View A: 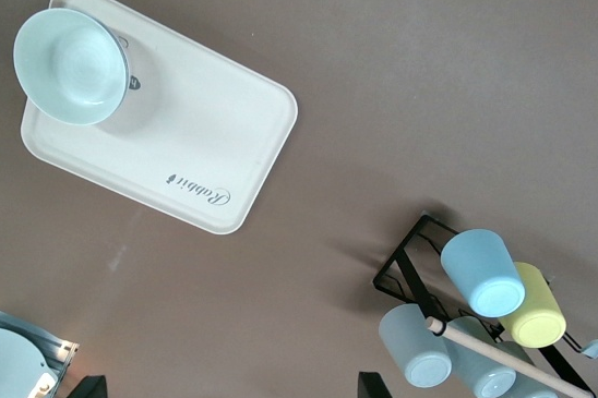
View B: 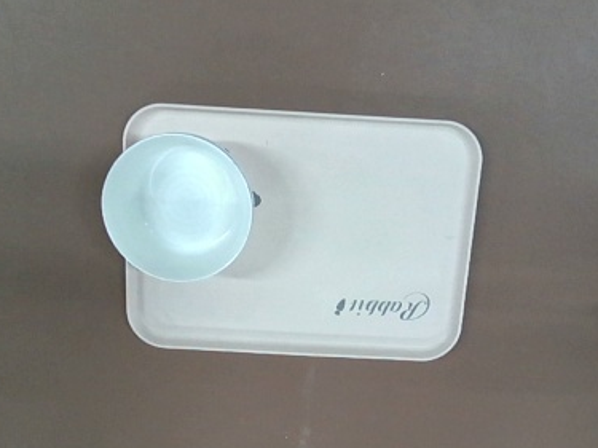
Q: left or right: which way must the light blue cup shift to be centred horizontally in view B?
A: right
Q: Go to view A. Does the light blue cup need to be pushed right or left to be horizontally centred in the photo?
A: left
